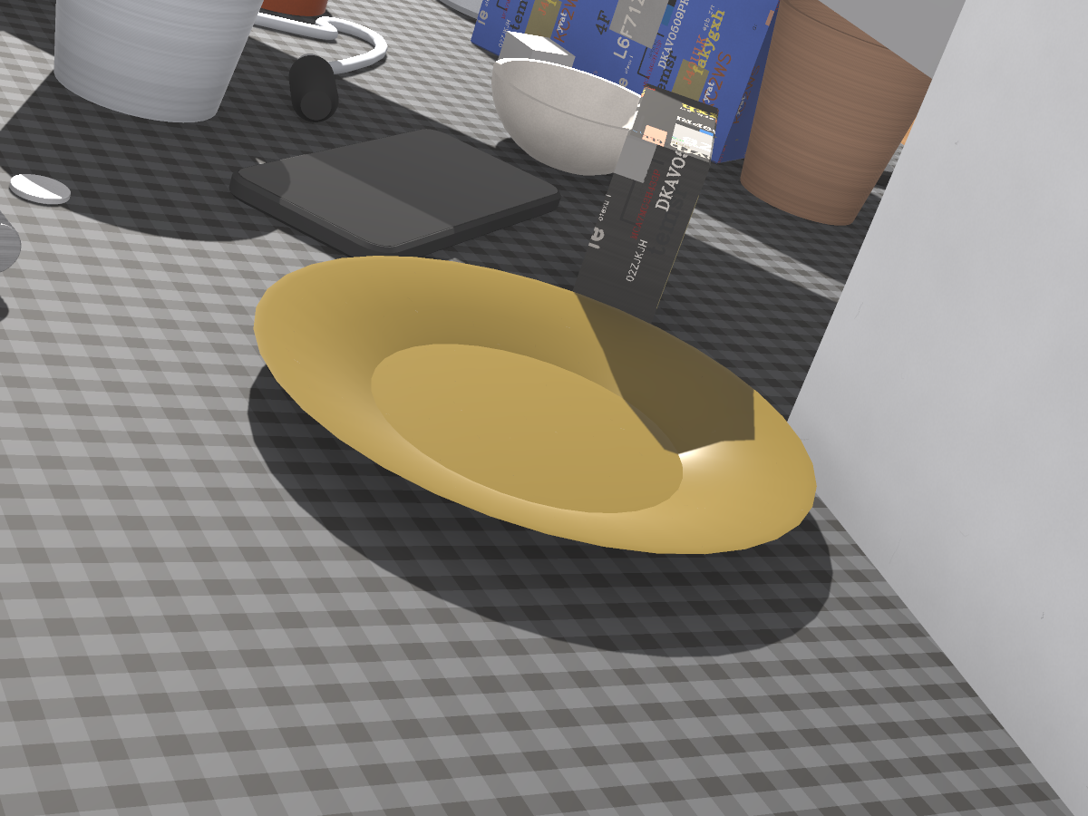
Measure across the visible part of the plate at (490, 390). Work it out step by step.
Physical size: about 16.5 cm
Edges: (256, 312), (813, 498)
Size in pixels = sqrt((813 - 256)^2 + (498 - 312)^2) = 587 px
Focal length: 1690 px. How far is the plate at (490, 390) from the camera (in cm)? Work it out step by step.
Distance from the camera = focal length * physical size / size in pixels = 1690 * 16.5 / 587 = 47.5 cm
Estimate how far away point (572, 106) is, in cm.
77.6
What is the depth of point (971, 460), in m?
0.455
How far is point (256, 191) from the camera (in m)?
0.580
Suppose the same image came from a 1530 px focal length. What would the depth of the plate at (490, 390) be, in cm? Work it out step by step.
Distance from the camera = focal length * physical size / size in pixels = 1530 * 16.5 / 587 = 43.0 cm
